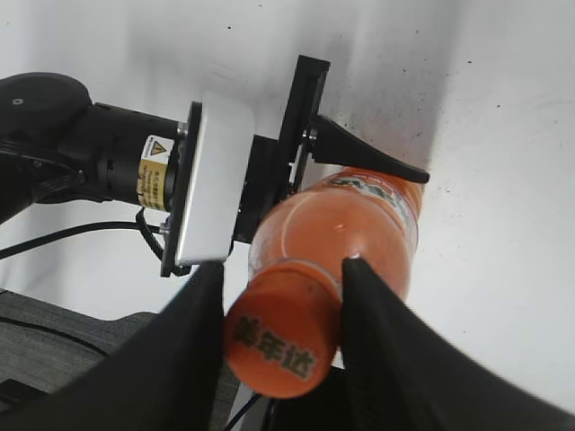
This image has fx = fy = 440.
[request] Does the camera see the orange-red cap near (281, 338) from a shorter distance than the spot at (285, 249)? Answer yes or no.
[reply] yes
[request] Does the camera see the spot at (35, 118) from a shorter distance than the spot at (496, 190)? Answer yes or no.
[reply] yes
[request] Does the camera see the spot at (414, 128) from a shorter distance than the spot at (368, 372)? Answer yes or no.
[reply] no
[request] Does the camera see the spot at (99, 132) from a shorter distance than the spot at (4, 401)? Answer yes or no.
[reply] yes
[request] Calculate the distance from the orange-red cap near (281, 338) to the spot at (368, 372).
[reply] about 2.4 cm
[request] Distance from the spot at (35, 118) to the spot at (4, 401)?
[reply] about 40.0 cm
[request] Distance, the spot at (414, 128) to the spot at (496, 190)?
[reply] about 7.1 cm
